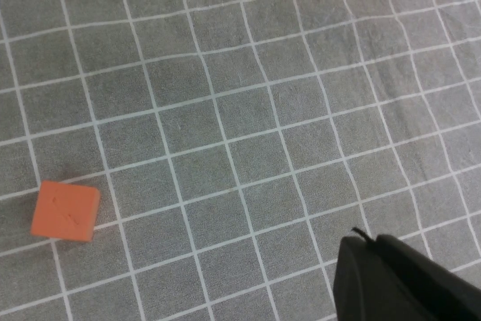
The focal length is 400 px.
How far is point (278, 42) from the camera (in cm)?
35.8
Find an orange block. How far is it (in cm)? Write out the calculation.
Pixel: (66, 211)
Endpoints: (61, 239), (70, 184)
Size in the image = √((70 - 61)² + (239 - 184)²) = 56 px
Actual size ≈ 3.7 cm
Depth = focal length × actual size / size in the image = 400 × 3.7 / 56 = 26.4 cm
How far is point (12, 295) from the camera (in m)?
0.282
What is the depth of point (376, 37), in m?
0.389
